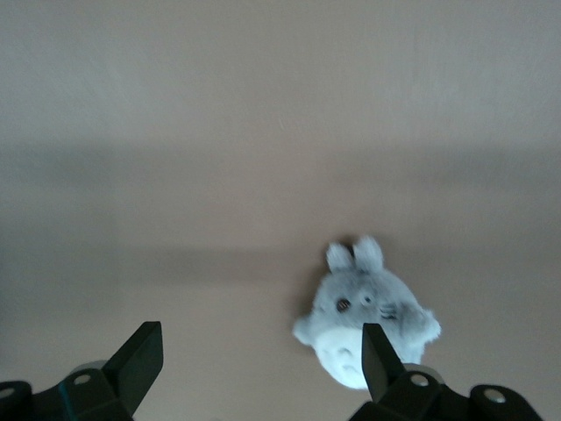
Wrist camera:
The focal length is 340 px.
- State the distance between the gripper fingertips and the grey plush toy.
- 0.101 metres
